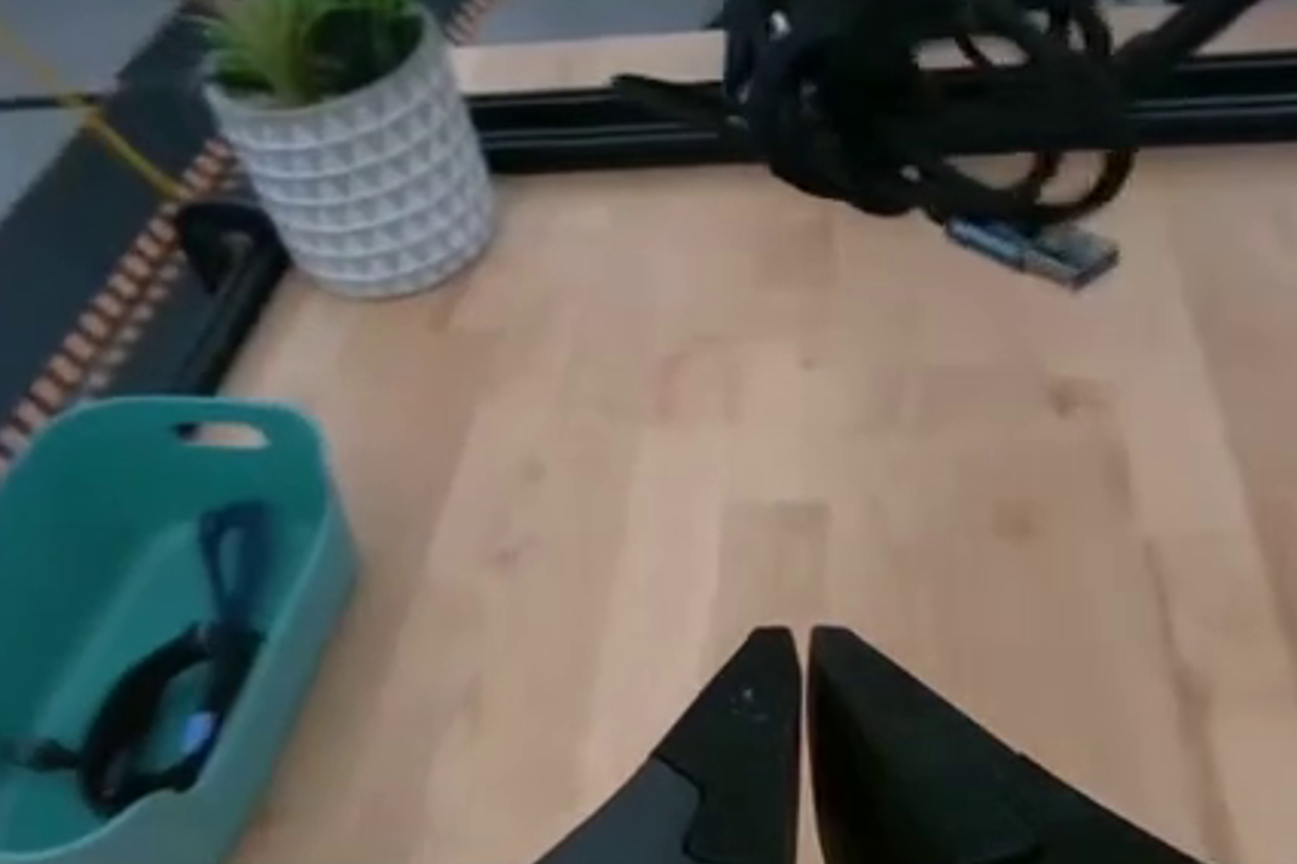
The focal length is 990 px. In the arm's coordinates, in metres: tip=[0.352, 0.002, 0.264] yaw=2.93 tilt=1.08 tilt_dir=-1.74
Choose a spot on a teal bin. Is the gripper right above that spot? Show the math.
Teal bin: at (65, 584)
Where the gripper would land: below the image
Error right in the image ≈ -0.323 m
Error up in the image ≈ 0.216 m
Image right, in the arm's axes = (cos(yaw), sin(yaw)) = (cos(2.93), sin(2.93)) = (-0.978, 0.210)
Image up, in the arm's axes = (-sin(yaw), cos(yaw)) = (-0.210, -0.978)
Move = error right × image right + error up × image up = -0.323 × (-0.978, 0.210) + 0.216 × (-0.210, -0.978) = (0.271, -0.279) m
Goal = tip + move = (0.352, 0.002) + (0.271, -0.279) = (0.623, -0.277) m
Distance to move = √(0.271² + (-0.279)²) = 0.389 m
Lined up (within 0.02 m)? 0.389 ≥ 0.02, so no
